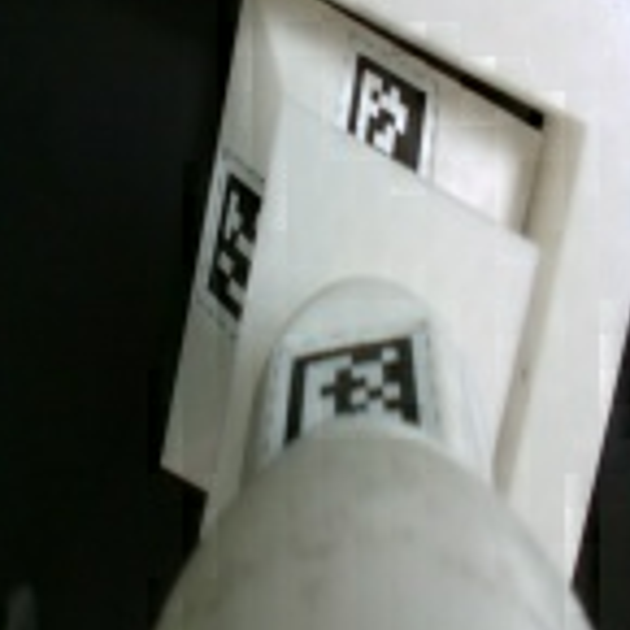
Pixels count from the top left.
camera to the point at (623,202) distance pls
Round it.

17 centimeters

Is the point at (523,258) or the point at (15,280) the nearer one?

the point at (523,258)

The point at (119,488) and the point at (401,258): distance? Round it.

11 centimeters

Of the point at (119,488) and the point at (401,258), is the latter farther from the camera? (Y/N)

N

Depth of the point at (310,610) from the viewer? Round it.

7 centimeters

